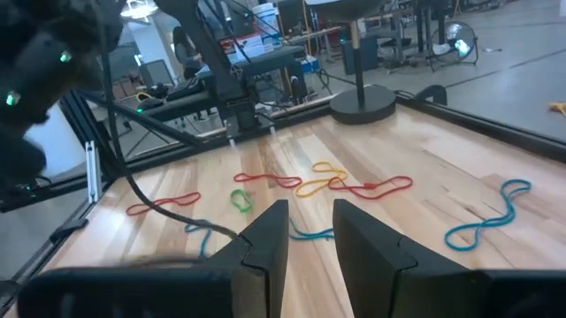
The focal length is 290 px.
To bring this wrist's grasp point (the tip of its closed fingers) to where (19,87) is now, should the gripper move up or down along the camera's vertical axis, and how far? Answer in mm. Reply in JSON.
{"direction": "up", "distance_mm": 80}

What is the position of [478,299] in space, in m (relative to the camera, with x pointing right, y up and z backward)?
(0.026, -0.018, -0.038)

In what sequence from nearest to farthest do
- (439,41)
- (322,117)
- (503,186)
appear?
(503,186) → (322,117) → (439,41)

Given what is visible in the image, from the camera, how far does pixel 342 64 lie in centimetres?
426.0

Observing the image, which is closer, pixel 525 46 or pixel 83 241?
pixel 83 241

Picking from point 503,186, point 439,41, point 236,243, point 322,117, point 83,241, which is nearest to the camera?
point 236,243

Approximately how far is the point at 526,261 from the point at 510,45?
493.5 cm

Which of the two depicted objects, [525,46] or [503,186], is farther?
[525,46]

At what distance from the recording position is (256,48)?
4.313ft

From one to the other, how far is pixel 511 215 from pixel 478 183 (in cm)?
6.6

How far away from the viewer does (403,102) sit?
66.7 centimetres

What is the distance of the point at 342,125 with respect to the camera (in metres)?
0.652

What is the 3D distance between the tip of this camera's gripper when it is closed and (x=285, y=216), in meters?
0.022

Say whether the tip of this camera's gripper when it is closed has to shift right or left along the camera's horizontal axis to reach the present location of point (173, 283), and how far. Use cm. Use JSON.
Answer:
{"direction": "left", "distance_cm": 2.4}

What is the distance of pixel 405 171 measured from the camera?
0.422m

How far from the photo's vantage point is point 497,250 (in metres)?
0.267

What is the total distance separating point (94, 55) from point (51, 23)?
0.043 m

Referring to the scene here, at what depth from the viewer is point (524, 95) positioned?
8.163 ft

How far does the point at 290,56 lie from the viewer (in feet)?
4.093

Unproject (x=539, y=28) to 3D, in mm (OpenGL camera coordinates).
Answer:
(3659, 1909, -4096)

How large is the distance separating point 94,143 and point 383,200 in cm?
64.6

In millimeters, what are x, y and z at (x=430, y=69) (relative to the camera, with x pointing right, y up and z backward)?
(1987, 1254, -3882)

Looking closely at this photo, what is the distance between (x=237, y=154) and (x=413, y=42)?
4455mm

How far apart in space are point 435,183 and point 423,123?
21.6cm

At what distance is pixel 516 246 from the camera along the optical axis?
10.43 inches

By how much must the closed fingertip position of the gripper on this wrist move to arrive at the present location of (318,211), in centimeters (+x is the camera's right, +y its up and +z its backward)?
(3.7, -5.0, -28.2)

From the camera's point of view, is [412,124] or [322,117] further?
[322,117]
